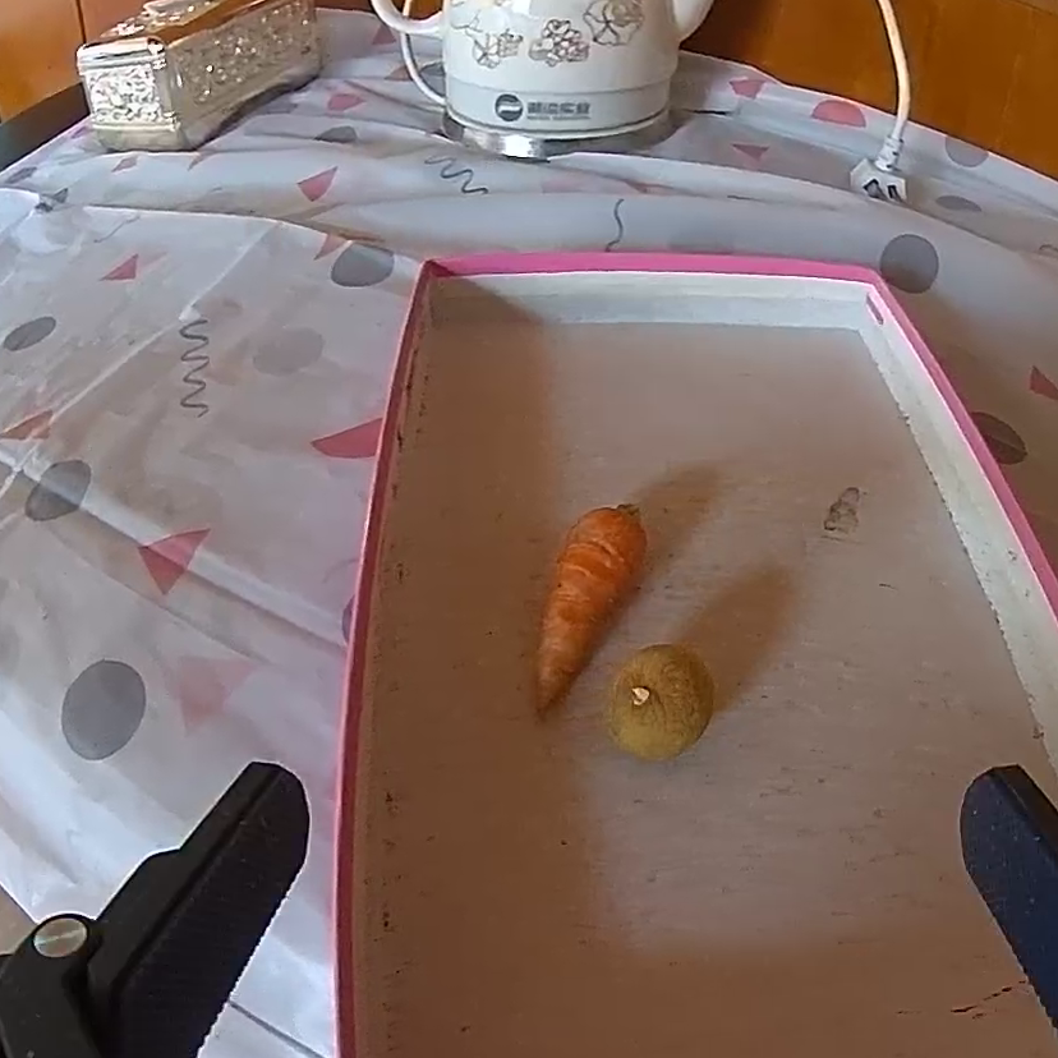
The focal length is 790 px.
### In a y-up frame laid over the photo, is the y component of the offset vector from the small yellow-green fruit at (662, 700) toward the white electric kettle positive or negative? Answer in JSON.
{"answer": "positive"}

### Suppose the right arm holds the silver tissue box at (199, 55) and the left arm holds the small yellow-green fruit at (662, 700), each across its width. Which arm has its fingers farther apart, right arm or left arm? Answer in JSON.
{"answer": "right arm"}

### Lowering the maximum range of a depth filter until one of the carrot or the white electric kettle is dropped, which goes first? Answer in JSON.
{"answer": "the white electric kettle"}

